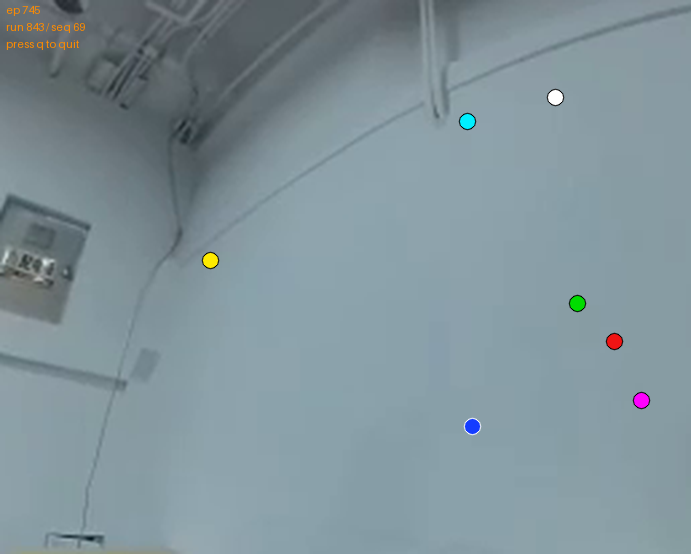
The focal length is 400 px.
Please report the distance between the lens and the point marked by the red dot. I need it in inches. roughly 19.2 inches
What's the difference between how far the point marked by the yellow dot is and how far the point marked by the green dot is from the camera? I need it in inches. roughly 43.2 inches
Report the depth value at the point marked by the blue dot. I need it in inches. roughly 23.0 inches
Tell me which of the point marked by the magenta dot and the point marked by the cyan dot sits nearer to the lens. the point marked by the magenta dot
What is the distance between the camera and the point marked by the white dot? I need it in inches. roughly 30.3 inches
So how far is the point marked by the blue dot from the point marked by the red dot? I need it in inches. roughly 10.0 inches
